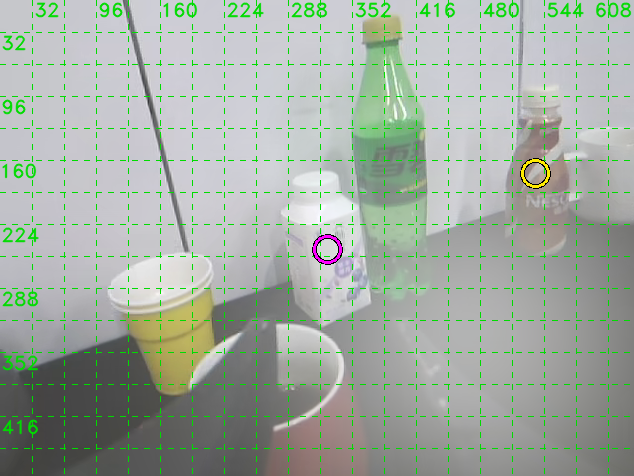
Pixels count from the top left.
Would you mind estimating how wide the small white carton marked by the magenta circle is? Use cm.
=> 6.5
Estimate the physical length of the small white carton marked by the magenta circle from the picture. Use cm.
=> 12.5
